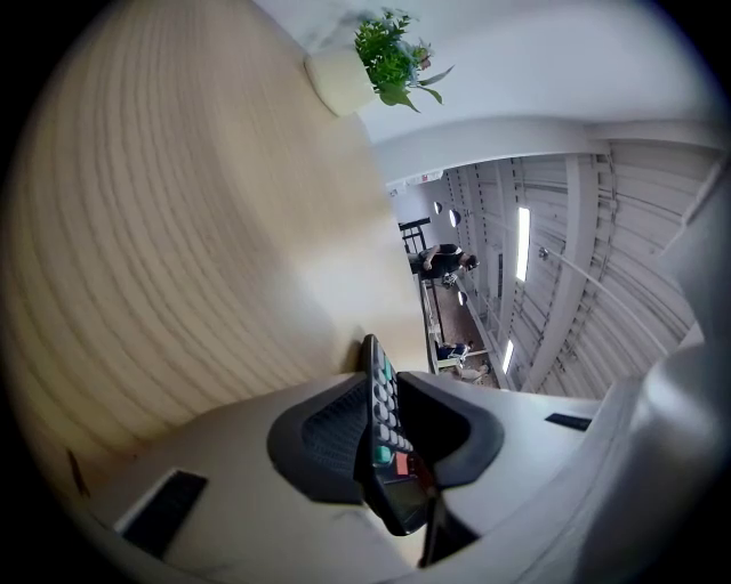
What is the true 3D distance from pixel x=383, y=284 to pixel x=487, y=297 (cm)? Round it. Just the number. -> 521
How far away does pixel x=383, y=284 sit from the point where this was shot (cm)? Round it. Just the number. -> 29
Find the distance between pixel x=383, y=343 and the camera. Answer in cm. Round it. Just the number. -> 22
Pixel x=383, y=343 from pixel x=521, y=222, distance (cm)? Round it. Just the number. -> 293
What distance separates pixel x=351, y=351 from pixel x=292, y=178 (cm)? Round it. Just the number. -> 15
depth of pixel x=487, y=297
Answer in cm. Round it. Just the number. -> 447
